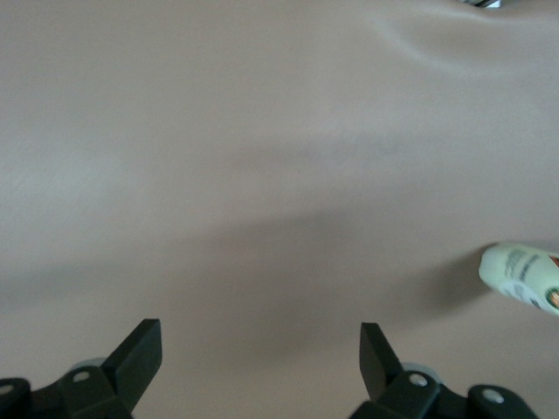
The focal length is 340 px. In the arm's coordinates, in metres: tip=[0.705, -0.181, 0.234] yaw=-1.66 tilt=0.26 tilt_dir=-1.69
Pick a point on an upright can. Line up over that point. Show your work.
Upright can: pixel (521, 278)
Going straight down, the gripper lands at: (220, 248)
Offset right in the image ≈ 0.369 m
Offset up in the image ≈ -0.051 m
Image right, in the arm's axes = (cos(yaw), sin(yaw)) = (cos(-1.66), sin(-1.66)) = (-0.089, -0.996)
Image up, in the arm's axes = (-sin(yaw), cos(yaw)) = (0.996, -0.089)
Move = offset right * image right + offset up * image up = 0.369 * (-0.089, -0.996) + (-0.051) * (0.996, -0.089) = (-0.084, -0.363) m
New position = tip + move = (0.705, -0.181) + (-0.084, -0.363) = (0.621, -0.544) m
Length of the move = sqrt((-0.084)^2 + (-0.363)^2) = 0.373 m
Lined up already (within 0.02 m)? 0.373 >= 0.02, so no
